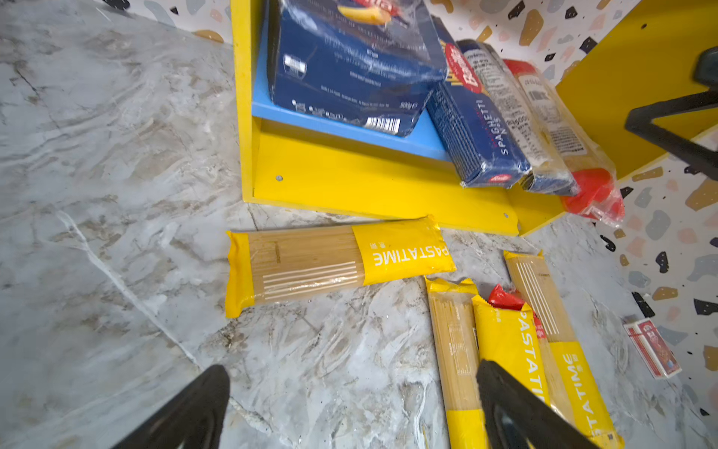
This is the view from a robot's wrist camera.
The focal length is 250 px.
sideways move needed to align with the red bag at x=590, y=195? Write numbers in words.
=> Twenty-eight centimetres right
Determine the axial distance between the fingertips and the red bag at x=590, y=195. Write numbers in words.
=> Twenty-two centimetres
